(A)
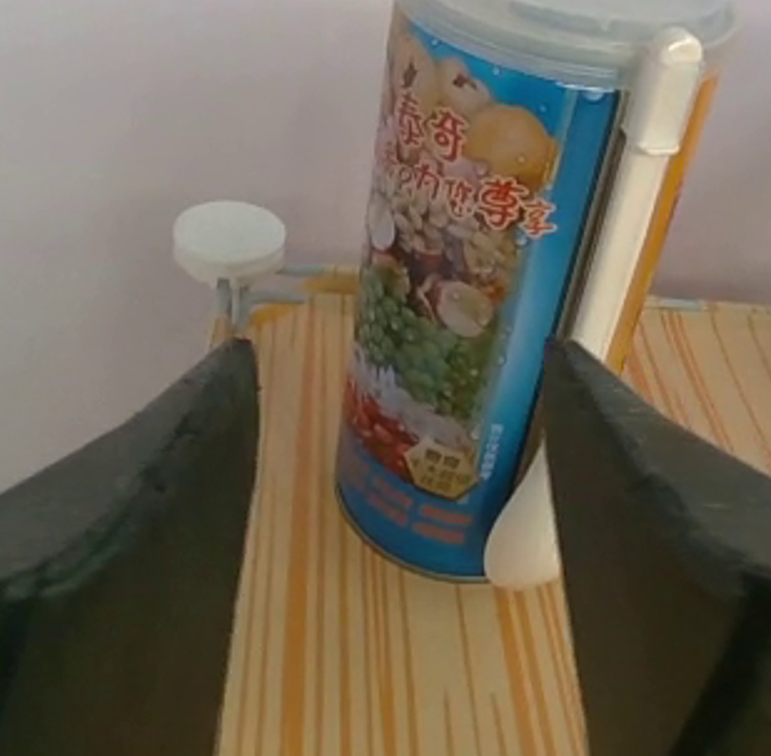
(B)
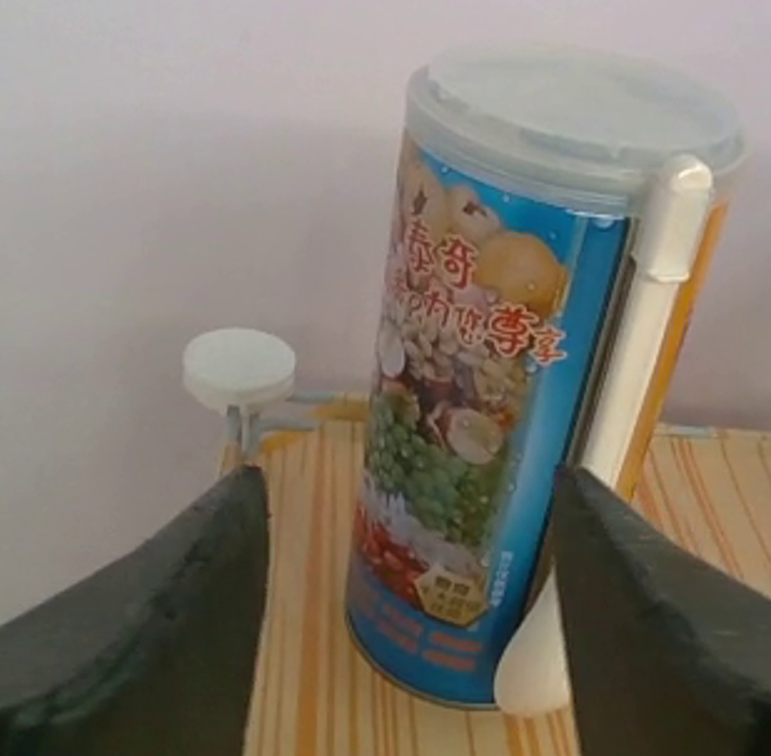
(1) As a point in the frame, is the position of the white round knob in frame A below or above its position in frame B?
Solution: above
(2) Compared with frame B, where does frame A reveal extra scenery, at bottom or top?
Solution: bottom
